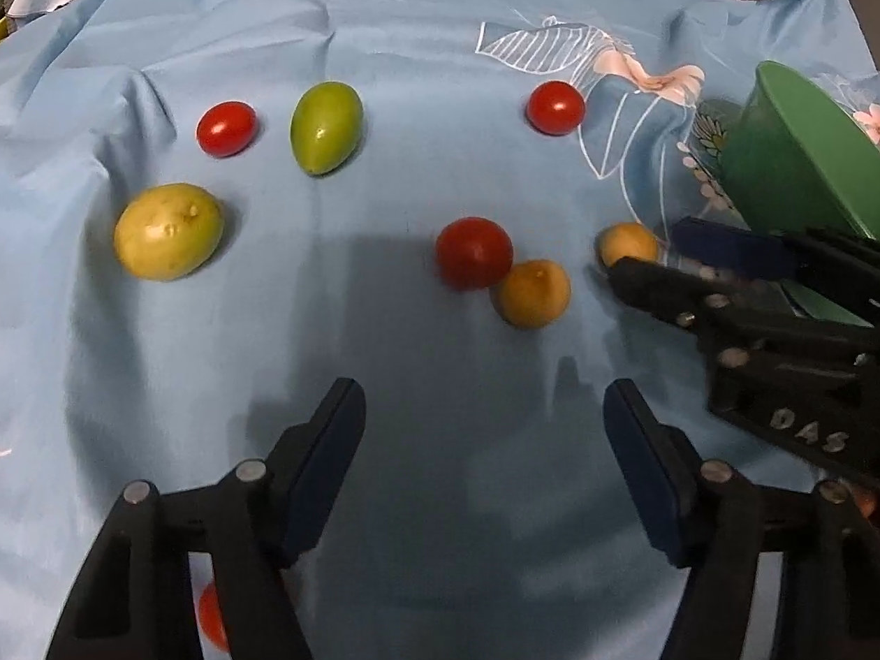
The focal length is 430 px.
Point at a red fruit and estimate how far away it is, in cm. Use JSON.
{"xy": [472, 246], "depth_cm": 15.3}
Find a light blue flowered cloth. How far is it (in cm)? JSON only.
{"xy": [483, 581], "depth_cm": 11.1}
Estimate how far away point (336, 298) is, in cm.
15.1
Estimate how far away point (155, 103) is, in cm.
15.0
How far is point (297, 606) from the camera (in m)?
0.09
